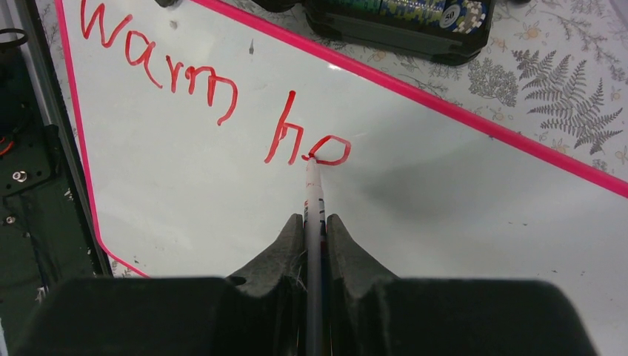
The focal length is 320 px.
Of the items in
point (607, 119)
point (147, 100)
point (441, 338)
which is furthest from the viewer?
point (607, 119)

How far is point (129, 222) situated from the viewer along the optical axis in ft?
1.003

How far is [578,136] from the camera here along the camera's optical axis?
38.1 centimetres

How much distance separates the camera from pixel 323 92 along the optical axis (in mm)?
171

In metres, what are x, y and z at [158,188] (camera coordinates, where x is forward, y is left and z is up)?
(0.262, 0.131, -0.005)

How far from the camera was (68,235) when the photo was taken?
15.24 inches

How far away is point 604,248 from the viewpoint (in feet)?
0.517

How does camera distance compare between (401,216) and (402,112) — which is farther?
(401,216)

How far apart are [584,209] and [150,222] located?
1.035ft

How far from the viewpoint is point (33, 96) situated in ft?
1.371

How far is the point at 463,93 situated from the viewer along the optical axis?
1.298 feet

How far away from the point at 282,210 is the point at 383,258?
0.075 meters

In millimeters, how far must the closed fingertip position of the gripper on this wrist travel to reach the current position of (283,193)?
70

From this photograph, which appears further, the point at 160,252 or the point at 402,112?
the point at 160,252

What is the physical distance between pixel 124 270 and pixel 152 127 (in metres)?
0.233

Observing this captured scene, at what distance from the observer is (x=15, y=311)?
373 millimetres

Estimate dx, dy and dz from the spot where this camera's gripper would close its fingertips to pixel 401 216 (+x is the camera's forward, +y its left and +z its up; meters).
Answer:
(0.041, -0.051, -0.002)

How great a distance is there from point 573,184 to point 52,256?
0.507 metres

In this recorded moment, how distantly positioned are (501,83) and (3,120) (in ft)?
2.004

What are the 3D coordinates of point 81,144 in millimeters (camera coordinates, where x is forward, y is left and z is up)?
(271, 202, 32)

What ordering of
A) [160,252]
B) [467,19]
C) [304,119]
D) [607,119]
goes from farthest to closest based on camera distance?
[607,119] > [467,19] > [160,252] > [304,119]

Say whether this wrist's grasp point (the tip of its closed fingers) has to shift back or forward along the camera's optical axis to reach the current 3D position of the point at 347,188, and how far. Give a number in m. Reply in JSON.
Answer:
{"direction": "forward", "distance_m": 0.045}

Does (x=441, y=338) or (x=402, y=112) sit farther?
(x=402, y=112)

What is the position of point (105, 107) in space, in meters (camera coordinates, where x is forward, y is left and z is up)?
(0.238, 0.159, 0.055)

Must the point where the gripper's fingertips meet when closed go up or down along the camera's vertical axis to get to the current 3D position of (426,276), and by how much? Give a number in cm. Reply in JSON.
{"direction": "down", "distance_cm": 4.2}

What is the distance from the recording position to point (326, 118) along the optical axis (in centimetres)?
17.8

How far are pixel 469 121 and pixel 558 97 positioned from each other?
333 mm
